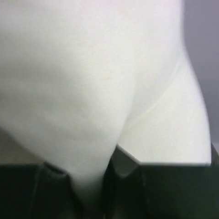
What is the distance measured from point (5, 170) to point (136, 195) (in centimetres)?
2.7

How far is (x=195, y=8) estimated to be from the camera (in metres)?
0.452

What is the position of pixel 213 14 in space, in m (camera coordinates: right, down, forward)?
(0.250, -0.229, 0.450)

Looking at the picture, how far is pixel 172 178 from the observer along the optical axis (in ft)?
0.106

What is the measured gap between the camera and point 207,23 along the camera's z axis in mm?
468

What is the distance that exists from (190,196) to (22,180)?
29mm

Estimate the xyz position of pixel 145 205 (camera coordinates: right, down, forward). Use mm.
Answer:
(7, 18, 33)

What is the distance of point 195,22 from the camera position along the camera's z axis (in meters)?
0.474

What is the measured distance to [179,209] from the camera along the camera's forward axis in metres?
0.029

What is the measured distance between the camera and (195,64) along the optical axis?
1.837 feet

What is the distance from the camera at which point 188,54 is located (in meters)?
0.541

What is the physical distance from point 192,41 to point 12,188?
0.579 m

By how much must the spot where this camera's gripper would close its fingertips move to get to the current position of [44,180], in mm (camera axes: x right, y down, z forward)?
(2, -3, -112)

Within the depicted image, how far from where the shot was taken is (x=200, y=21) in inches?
18.47

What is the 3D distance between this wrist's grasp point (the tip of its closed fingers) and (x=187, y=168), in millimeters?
119

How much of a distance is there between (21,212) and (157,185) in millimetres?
23

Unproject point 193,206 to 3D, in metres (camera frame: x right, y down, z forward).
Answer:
(0.013, 0.016, 0.030)

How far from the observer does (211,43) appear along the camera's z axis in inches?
19.70
